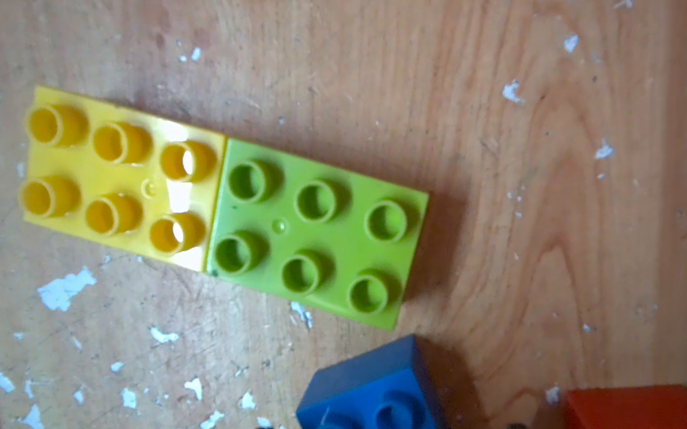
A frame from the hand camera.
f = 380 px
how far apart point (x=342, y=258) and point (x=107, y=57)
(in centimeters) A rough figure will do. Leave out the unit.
9
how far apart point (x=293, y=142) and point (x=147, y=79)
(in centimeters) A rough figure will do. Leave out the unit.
5
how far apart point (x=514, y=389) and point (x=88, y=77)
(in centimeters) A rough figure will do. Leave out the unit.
15
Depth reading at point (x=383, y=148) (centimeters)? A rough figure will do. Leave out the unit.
11
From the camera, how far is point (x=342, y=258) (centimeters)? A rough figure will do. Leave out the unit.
9
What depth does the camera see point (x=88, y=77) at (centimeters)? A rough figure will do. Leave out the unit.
13
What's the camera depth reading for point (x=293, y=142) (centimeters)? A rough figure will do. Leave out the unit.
11
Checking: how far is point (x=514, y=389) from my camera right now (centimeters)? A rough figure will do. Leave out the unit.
11
